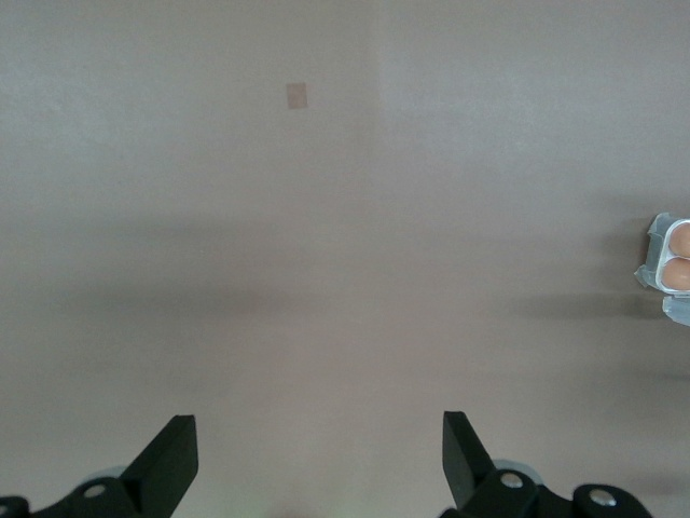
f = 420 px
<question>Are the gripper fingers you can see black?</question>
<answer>Yes, they're black.</answer>
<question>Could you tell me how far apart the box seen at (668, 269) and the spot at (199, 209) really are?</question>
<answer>Straight line: 616 mm.</answer>
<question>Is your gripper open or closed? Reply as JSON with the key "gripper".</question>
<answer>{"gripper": "open"}</answer>
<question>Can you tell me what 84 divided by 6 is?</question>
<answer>It's 14.</answer>
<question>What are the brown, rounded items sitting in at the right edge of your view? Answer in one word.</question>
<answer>Carton</answer>
